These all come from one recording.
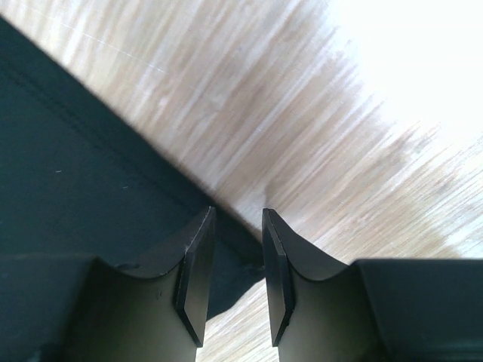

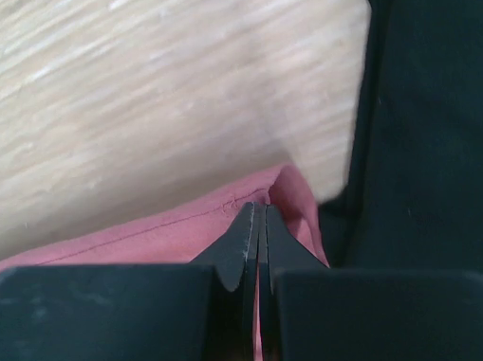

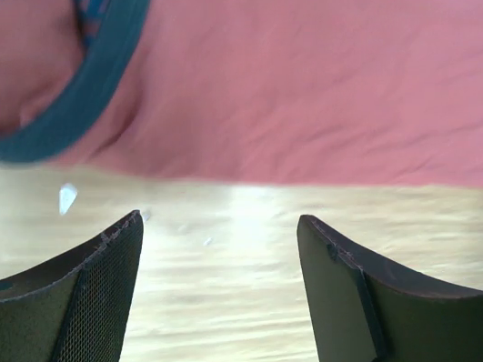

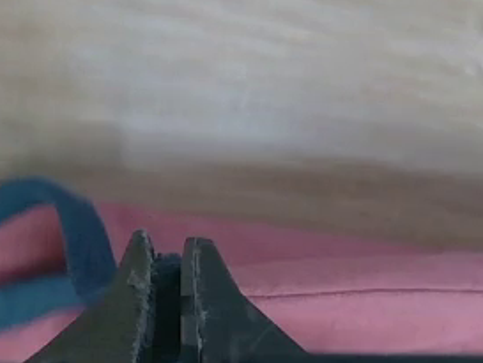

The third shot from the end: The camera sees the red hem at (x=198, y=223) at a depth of 22.3 cm.
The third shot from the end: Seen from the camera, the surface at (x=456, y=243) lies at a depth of 17.1 cm.
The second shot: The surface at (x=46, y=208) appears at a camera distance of 29.3 cm.
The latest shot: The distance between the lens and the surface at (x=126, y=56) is 20.4 cm.
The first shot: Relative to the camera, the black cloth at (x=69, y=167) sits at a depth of 16.3 cm.
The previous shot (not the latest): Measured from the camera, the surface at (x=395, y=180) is 27.8 cm away.
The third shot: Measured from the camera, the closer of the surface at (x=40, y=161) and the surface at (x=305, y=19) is the surface at (x=40, y=161).
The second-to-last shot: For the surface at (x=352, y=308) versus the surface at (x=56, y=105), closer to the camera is the surface at (x=352, y=308).
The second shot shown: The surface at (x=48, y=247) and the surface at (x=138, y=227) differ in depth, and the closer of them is the surface at (x=138, y=227).
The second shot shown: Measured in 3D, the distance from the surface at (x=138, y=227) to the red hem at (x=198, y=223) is 4.7 cm.
